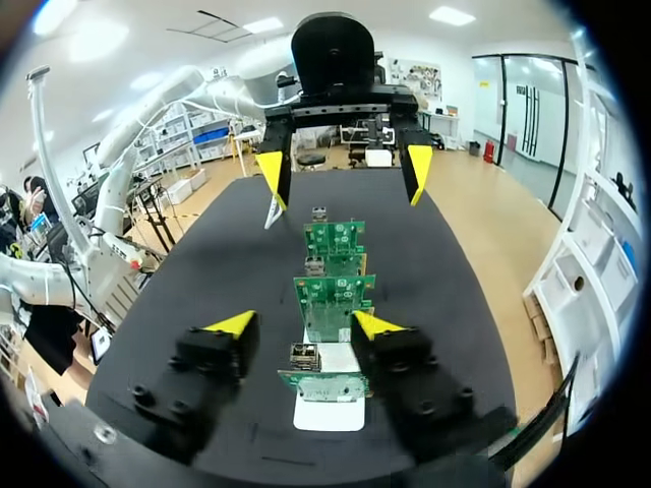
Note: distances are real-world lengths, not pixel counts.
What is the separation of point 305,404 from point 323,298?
0.143m

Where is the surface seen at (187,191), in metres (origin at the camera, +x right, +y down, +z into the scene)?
(-1.837, -0.673, 2.770)

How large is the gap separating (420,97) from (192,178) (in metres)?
4.422

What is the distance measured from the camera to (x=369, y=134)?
2.464 metres

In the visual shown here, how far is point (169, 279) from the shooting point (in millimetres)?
386

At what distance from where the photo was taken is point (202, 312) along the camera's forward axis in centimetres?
31.7

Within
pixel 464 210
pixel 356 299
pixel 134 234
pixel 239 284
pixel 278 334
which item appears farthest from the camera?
pixel 134 234

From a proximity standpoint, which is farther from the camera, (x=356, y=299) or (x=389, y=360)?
(x=356, y=299)

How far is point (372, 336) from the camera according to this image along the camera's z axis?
8.2cm

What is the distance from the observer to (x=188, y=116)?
3.574m

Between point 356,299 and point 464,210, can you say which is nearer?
point 356,299

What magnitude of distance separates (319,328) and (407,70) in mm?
4664

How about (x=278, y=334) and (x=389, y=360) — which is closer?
(x=389, y=360)

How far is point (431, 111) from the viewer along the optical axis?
3345 millimetres

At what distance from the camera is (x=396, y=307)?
0.961 ft

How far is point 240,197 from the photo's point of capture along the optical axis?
2.133 feet

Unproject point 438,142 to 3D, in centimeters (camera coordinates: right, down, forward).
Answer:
(250.7, -185.7, 340.7)

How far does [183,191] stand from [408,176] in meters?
3.260

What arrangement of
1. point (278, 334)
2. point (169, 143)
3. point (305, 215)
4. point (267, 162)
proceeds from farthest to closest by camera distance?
point (169, 143) → point (305, 215) → point (278, 334) → point (267, 162)

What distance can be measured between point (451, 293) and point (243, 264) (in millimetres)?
381

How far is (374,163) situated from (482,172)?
6.299ft

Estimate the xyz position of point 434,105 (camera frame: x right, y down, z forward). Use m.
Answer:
(2.512, -2.690, 3.244)

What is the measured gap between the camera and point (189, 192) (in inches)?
110.46
